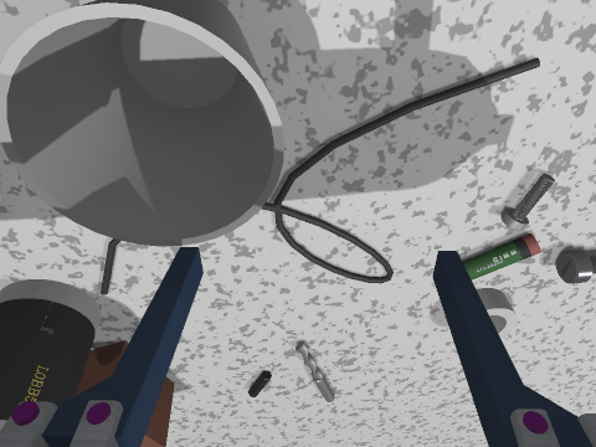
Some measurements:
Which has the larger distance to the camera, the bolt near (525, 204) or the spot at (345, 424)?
The spot at (345, 424).
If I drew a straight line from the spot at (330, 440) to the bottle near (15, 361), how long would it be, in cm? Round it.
36cm.
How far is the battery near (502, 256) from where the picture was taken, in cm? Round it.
27cm.
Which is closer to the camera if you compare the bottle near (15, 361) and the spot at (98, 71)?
The spot at (98, 71).
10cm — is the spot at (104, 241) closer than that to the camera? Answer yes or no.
No.
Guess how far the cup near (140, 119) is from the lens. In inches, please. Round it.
7in.
